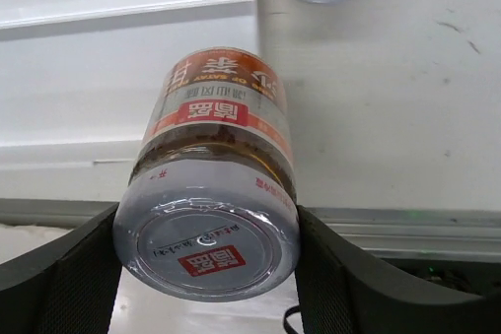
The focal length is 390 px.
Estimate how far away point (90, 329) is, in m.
0.107
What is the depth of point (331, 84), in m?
0.281
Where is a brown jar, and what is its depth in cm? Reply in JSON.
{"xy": [206, 166], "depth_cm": 11.7}
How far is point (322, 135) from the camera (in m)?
0.299
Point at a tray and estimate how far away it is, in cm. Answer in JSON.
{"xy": [58, 17], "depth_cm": 28.5}
